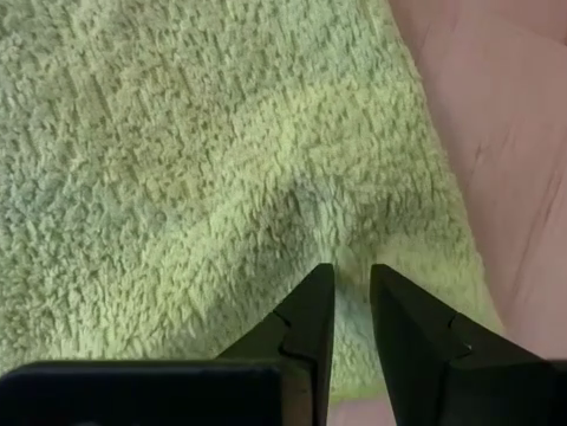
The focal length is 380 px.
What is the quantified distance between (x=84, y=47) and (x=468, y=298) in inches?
5.49

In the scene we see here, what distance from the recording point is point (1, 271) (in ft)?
0.391

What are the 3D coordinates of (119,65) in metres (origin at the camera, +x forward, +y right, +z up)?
(0.116, -0.047, 0.043)

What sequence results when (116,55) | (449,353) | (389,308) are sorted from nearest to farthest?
(449,353), (389,308), (116,55)

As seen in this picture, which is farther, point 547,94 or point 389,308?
point 547,94

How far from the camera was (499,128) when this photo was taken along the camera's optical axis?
0.124 meters

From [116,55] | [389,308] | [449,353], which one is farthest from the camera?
[116,55]

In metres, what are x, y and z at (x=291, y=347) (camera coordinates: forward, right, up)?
(0.060, 0.001, -0.021)

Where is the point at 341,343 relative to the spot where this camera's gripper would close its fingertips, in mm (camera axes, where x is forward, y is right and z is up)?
(12, -3, -21)

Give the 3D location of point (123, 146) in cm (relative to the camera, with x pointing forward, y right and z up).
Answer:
(11.8, -4.7, 2.0)

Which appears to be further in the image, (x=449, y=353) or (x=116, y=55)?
(x=116, y=55)

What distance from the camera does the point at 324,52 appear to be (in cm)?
11.6

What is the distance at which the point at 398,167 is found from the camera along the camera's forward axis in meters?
0.115

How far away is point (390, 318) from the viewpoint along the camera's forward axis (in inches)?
3.22

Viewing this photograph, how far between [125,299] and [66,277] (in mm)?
18

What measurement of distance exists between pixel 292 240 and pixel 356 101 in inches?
1.85

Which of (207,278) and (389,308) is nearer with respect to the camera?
(389,308)

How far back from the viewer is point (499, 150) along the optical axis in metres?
0.124

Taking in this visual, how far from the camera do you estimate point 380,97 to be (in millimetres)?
115

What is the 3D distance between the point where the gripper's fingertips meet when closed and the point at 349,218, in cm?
2.0

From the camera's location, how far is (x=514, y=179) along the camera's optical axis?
12.5 cm

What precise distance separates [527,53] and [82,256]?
0.158 meters

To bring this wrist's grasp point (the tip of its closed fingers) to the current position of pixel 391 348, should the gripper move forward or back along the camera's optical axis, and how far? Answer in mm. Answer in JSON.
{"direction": "back", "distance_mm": 26}

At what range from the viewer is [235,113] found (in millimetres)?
118

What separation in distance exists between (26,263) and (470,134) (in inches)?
5.69

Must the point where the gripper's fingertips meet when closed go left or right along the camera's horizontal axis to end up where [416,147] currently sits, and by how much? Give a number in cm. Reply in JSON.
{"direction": "right", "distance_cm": 2.0}

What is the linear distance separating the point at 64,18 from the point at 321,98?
0.251 ft
